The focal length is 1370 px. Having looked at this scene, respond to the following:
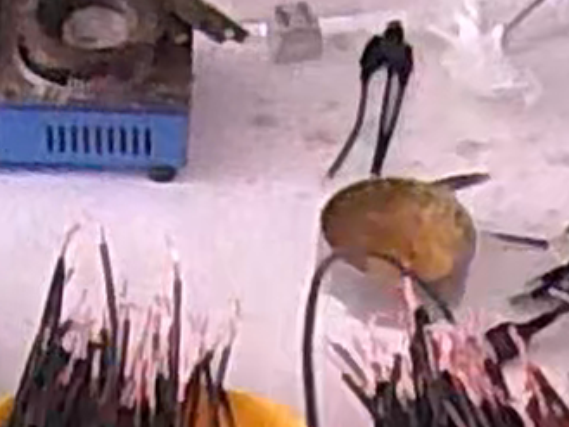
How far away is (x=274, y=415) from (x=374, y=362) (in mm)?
41

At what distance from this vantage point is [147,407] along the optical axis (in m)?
0.50

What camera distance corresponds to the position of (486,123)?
0.67 metres

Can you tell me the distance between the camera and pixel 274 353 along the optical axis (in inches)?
22.23

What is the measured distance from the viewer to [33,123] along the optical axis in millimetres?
611

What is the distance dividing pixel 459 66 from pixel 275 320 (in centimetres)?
18.2

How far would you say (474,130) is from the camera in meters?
0.67

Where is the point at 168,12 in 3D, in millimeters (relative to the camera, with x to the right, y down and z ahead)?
(-54, -94, 638)

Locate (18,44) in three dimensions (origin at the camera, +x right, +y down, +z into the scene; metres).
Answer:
(-0.123, -0.079, 0.626)

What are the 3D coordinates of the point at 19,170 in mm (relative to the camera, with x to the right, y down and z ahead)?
(-124, -20, 632)

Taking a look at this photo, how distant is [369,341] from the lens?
1.647 ft

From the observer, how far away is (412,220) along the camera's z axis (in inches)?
23.62

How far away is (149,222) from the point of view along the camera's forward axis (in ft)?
2.02

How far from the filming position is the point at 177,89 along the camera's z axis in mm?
622
